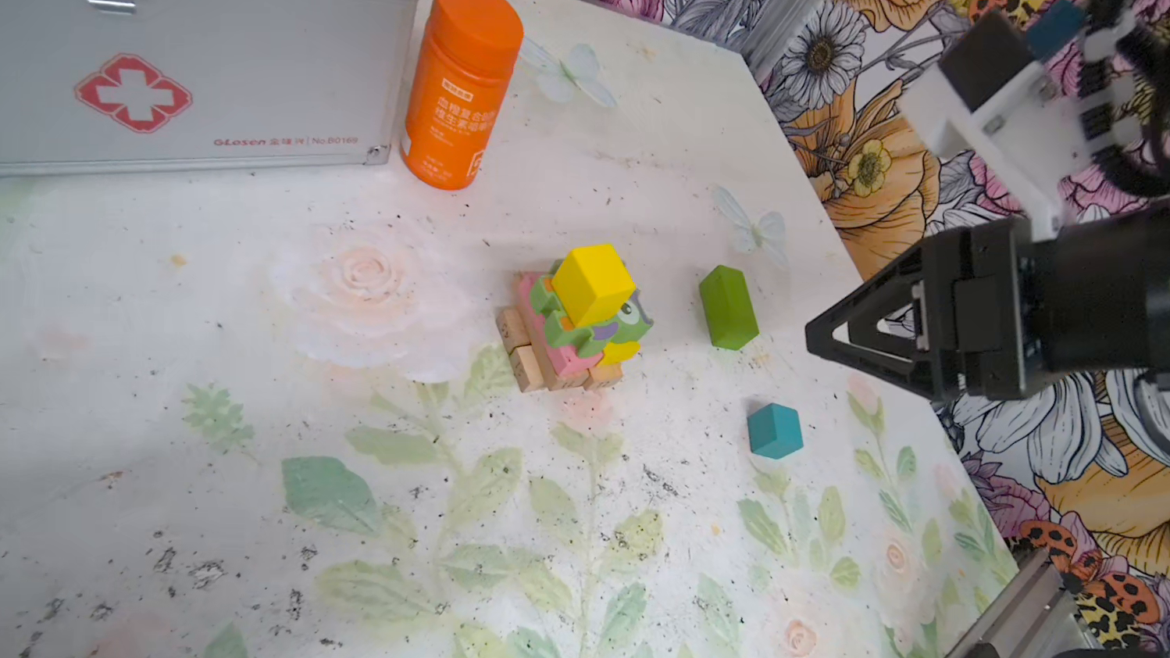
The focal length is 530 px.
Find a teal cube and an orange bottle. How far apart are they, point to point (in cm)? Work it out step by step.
Teal cube: at (772, 420), depth ~ 41.7 cm
Orange bottle: at (470, 43), depth ~ 29.1 cm
Gap across the image ~ 28.2 cm
Depth gap = 41.7 - 29.1 = 12.6 cm
Straight-line distance = sqrt(gap across the image**2 + depth gap**2) = sqrt(28.2**2 + 12.6**2) = 30.9 cm
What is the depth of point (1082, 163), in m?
0.213
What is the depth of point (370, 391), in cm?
29.3
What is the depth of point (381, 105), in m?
0.315
